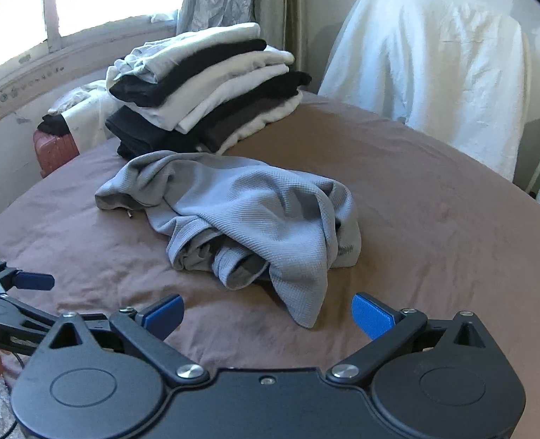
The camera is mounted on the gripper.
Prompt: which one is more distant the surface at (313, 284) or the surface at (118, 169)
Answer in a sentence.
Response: Of the pair the surface at (313, 284) and the surface at (118, 169), the one farther out is the surface at (118, 169).

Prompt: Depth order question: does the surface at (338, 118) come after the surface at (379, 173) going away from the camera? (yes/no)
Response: Yes

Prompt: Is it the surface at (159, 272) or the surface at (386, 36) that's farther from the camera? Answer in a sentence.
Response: Out of the surface at (159, 272) and the surface at (386, 36), the one further from the camera is the surface at (386, 36).

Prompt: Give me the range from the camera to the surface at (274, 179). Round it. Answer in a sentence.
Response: Measured from the camera, the surface at (274, 179) is 29 centimeters away.

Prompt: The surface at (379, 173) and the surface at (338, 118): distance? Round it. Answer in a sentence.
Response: The vector from the surface at (379, 173) to the surface at (338, 118) has a length of 26 centimeters.

